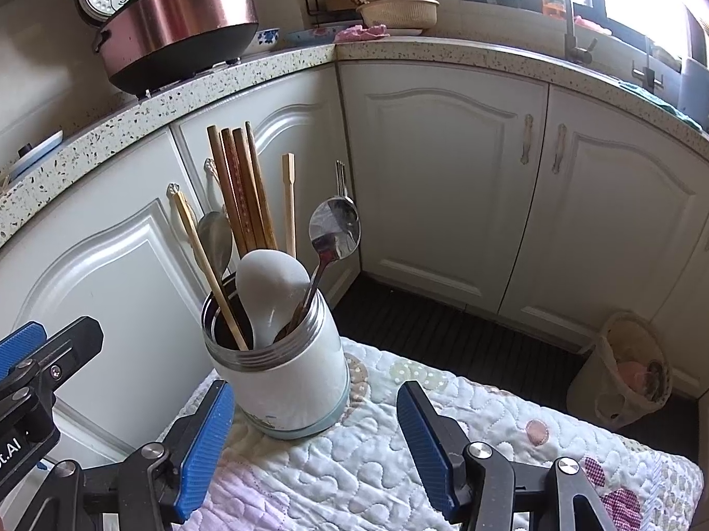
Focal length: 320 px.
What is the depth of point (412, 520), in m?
0.20
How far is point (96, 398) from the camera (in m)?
0.37
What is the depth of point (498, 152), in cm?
52.5
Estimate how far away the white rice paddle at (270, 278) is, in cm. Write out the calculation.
Actual size ≈ 5.5 cm
Endpoints: (262, 249), (285, 326)
Size in the image = sqrt((285 - 262)^2 + (326 - 249)^2) = 80 px
Depth = focal length * actual size / size in the image = 320 * 5.5 / 80 = 22.0 cm
